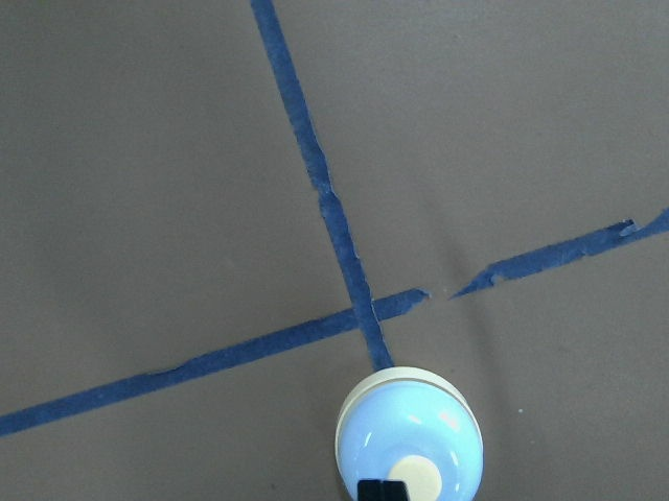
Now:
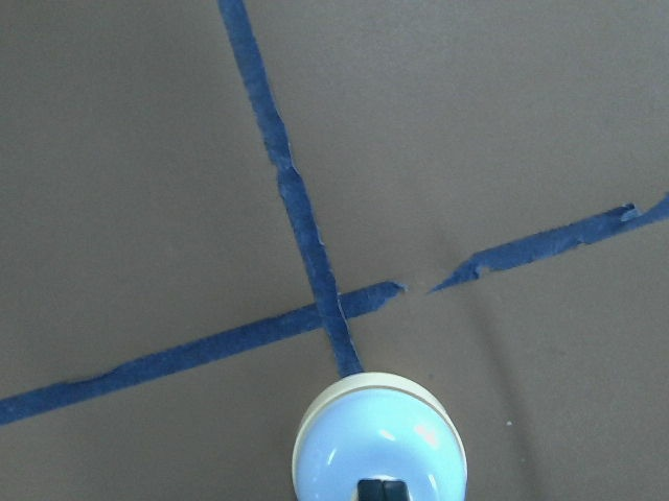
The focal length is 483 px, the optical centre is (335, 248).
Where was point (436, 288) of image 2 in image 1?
[457, 295]
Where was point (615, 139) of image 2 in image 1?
[616, 162]
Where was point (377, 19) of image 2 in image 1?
[404, 60]
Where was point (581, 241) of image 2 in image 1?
[585, 253]
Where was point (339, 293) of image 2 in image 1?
[372, 299]
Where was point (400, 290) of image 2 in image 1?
[425, 296]
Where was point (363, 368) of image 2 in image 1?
[394, 363]
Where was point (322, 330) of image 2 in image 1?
[358, 330]
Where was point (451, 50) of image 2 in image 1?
[469, 86]
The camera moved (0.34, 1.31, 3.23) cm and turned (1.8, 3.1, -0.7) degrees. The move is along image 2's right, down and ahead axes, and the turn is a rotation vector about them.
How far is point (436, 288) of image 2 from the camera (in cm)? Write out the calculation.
Same point in image 1: (457, 295)
Lens distortion: small
With the camera's turn undone = (457, 295) rotated by (-1.8, -3.1, 0.7) degrees = (429, 311)
Shift in y = 311 − 288 = 23 px
Pixels from centre = 311 − 248 = 63 px
Depth = (focal length × move down − pixels from centre × move ahead) ÷ shift = (483 × 1.31 − 63 × 3.23) ÷ 23 = (632.73 − 203.49) ÷ 23 = 429.24 ÷ 23 = 18.7 cm
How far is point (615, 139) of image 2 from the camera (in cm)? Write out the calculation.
Same point in image 1: (616, 162)
Lens distortion: small
With the camera's turn undone = (616, 162) rotated by (-1.8, -3.1, 0.7) degrees = (582, 183)
Shift in y = 183 − 139 = 44 px
Pixels from centre = 183 − 248 = -65 px
Depth = (focal length × move down − pixels from centre × move ahead) ÷ shift = (483 × 1.31 − (-65) × 3.23) ÷ 44 = (632.73 − (-209.95)) ÷ 44 = 842.68 ÷ 44 = 19.2 cm
